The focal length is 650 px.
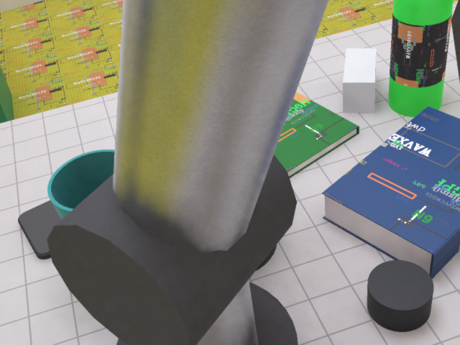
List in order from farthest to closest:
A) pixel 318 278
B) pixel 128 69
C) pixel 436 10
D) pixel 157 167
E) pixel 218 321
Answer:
pixel 436 10, pixel 318 278, pixel 218 321, pixel 157 167, pixel 128 69

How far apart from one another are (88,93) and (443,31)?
2.101 meters

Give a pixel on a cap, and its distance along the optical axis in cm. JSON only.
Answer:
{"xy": [399, 295], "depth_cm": 51.2}

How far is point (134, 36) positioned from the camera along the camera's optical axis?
0.850 ft

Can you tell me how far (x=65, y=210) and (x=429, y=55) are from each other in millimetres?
408

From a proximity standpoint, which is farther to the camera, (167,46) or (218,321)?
(218,321)

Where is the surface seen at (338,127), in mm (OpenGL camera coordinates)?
(120, 50, -715)

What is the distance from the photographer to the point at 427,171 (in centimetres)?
61.1

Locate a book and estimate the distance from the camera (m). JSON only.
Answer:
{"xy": [405, 193], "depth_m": 0.592}

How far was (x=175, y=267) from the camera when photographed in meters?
0.344

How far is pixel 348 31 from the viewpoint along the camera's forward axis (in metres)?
0.893

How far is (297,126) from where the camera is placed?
72.6 cm

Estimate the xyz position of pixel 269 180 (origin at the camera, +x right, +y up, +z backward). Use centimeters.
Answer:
(2.4, -0.5, -39.6)

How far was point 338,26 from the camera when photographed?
2.786 meters

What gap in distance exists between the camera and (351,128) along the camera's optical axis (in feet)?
2.334

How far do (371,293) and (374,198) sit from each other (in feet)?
0.347

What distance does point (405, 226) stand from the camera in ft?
1.842

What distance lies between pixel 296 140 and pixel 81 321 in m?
0.297

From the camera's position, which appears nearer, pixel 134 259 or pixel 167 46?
pixel 167 46
